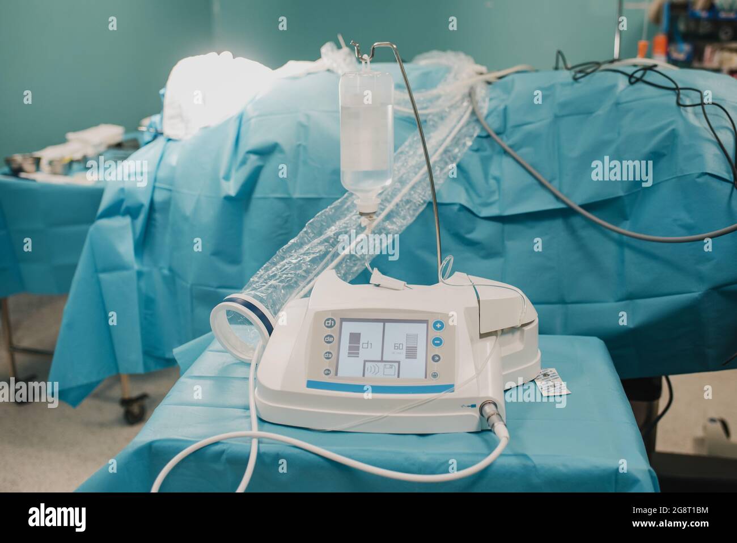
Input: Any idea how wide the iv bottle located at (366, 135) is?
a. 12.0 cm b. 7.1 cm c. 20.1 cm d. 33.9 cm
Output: b
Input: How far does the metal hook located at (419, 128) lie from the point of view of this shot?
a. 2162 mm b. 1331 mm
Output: b
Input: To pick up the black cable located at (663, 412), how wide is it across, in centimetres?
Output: 0.9 cm.
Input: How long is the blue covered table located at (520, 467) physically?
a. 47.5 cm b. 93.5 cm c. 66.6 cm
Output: c
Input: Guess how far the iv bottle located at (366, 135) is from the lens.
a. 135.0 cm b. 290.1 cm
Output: a
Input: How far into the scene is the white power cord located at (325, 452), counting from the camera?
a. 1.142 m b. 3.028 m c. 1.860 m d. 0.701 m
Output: a
